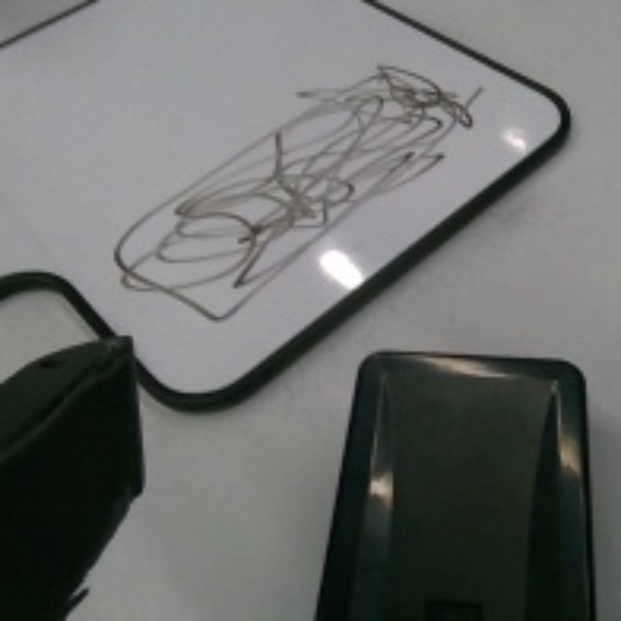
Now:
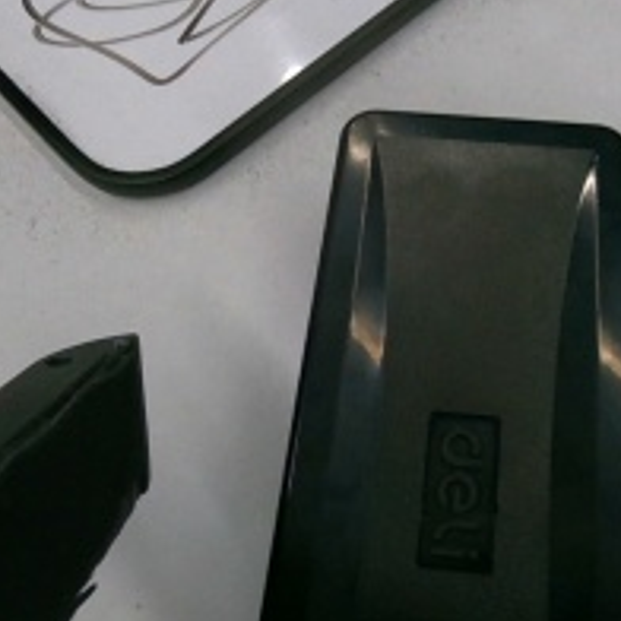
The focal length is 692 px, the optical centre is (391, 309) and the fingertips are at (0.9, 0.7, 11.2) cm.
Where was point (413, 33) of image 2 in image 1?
[419, 274]
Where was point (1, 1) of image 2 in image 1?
[98, 257]
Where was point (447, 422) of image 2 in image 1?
[440, 608]
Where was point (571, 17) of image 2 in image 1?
[546, 258]
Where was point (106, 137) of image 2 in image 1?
[173, 364]
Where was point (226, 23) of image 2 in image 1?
[271, 270]
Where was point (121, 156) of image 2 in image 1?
[185, 380]
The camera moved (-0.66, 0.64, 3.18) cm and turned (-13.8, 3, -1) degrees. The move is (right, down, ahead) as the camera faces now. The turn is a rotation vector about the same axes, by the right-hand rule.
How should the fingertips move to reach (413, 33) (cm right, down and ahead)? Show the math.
In image 1: (419, 274)
Lens distortion: small
Corrected for the turn = (419, 274) rotated by (13.8, -3, 1) degrees = (385, 102)
Shift in y = 102 - 33 = 69 px
Pixels from centre = 102 - 309 = -207 px
Depth = (focal length * move down - pixels from centre * move ahead) / shift = (692 * 0.64 - (-207) * 3.18) / 69 = (442.88 - (-658.26)) / 69 = 1101.14 / 69 = 16.0 cm
Right of the camera = (x - centre x) * depth / focal length = (413 - 391) * 16.0 / 692 = 0.5 cm
Down from the camera = (y - centre y) * depth / focal length = (33 - 309) * 16.0 / 692 = -6.4 cm
Offset = (right, down, depth) - fingertips = (0.5, -6.4, 16.0) - (0.9, 0.7, 11.2) = (-0.4, -7.1, 4.8) cm
Would the fingertips close on that exact spot? no
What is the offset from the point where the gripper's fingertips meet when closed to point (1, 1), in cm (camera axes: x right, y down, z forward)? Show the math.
In image 1: (98, 257)
Lens distortion: small
Corrected for the turn = (98, 257) rotated by (13.8, -3, 1) degrees = (40, 73)
Shift in y = 73 - 1 = 72 px
Pixels from centre = 73 - 309 = -236 px
Depth = (focal length * move down - pixels from centre * move ahead) / shift = (692 * 0.64 - (-236) * 3.18) / 72 = (442.88 - (-750.48)) / 72 = 1193.36 / 72 = 16.6 cm
Right of the camera = (x - centre x) * depth / focal length = (1 - 391) * 16.6 / 692 = -9.4 cm
Down from the camera = (y - centre y) * depth / focal length = (1 - 309) * 16.6 / 692 = -7.4 cm
Offset = (right, down, depth) - fingertips = (-9.4, -7.4, 16.6) - (0.9, 0.7, 11.2) = (-10.3, -8.1, 5.4) cm
Would the fingertips close on that exact spot? no
